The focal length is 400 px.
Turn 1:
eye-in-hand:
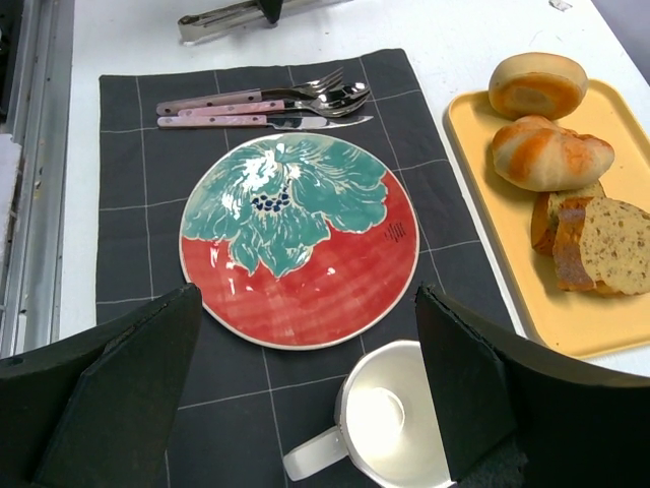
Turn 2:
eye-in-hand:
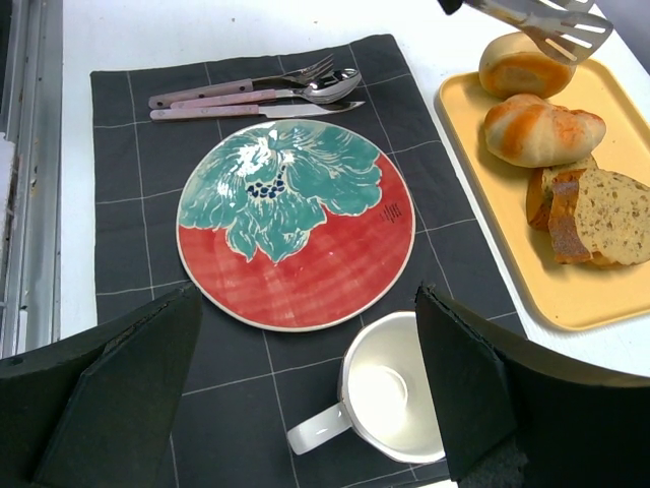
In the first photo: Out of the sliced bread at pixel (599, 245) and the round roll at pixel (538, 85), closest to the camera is the sliced bread.
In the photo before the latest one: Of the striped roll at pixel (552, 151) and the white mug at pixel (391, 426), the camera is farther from the striped roll.
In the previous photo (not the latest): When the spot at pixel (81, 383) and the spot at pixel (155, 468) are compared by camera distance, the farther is the spot at pixel (155, 468).
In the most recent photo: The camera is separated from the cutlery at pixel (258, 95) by 439 mm.
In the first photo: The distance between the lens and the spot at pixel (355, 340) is 345 mm.
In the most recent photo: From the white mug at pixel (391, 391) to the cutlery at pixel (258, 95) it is 333 mm.
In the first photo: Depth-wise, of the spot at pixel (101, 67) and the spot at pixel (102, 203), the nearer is the spot at pixel (102, 203).
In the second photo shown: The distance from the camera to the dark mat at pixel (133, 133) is 422 mm.
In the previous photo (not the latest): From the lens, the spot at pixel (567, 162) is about 365 mm away.
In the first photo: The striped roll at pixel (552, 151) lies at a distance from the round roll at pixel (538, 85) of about 84 mm.
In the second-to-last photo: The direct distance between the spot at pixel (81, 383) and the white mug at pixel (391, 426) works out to 286 mm.
